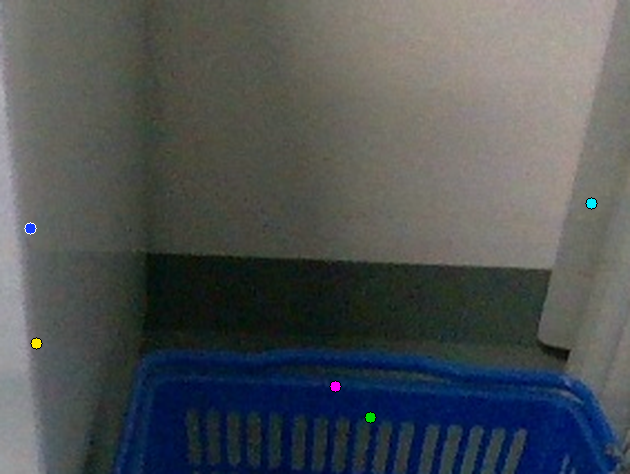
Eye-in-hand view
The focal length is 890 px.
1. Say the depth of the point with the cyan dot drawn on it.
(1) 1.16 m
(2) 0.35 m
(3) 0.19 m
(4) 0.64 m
1
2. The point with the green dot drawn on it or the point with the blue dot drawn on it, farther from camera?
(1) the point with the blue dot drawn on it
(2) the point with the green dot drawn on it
2
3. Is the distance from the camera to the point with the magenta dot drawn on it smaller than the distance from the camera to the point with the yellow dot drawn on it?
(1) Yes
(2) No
2
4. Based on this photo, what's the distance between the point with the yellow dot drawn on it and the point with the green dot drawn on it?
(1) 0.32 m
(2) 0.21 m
1
